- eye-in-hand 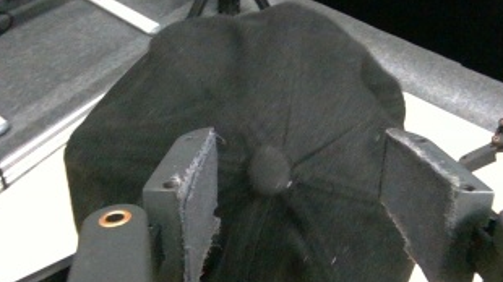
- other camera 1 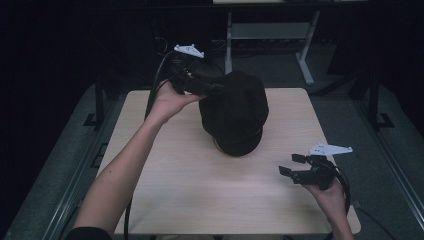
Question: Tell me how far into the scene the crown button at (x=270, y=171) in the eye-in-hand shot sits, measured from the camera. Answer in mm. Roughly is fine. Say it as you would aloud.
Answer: One hundred thirty-six millimetres

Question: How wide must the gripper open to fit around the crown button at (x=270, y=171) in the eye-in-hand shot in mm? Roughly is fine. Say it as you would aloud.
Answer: Fifteen millimetres

